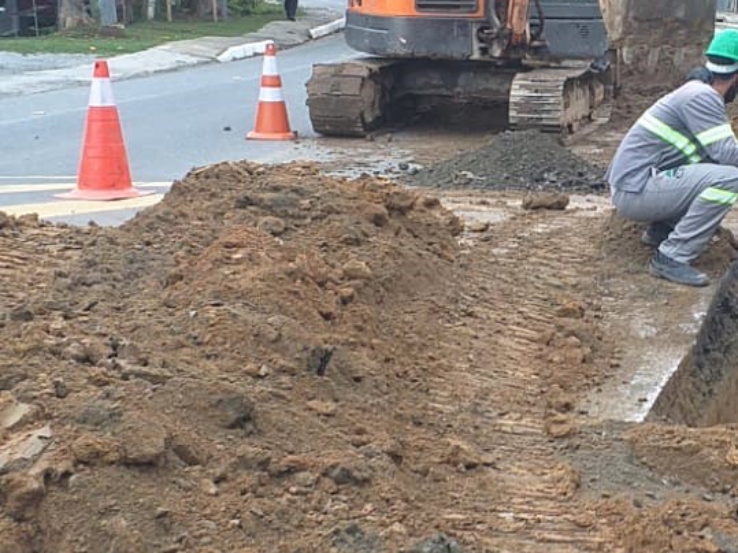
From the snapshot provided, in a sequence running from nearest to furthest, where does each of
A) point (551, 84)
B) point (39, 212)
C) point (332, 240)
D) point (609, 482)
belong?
point (609, 482)
point (332, 240)
point (39, 212)
point (551, 84)

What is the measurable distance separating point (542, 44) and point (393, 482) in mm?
9860

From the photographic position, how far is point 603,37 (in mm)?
14610

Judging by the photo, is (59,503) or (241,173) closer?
(59,503)

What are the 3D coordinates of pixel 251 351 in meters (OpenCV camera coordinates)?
(-0.38, 0.25, 5.78)

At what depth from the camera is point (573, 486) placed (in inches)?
207

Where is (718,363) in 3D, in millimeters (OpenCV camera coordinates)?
(1629, 409, 7882)

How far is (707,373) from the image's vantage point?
25.0 ft

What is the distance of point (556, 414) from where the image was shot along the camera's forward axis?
6230 mm

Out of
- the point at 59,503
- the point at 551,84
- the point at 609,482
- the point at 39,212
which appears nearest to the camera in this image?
the point at 59,503

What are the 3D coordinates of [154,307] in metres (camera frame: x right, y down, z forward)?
(-0.76, 0.11, 6.27)

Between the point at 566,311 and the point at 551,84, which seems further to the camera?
the point at 551,84

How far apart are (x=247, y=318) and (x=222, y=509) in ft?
4.77

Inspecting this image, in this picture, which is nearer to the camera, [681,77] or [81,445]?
[81,445]

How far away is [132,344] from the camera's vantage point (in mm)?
5723

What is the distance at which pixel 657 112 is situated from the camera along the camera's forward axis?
8.35 m

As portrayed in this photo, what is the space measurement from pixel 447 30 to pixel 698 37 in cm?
213

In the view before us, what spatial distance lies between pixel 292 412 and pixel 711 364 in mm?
2926

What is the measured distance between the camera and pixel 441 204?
9741 millimetres

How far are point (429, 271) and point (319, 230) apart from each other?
550mm

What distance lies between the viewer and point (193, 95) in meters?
20.8

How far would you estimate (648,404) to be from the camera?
6437mm

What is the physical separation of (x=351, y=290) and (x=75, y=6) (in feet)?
94.3
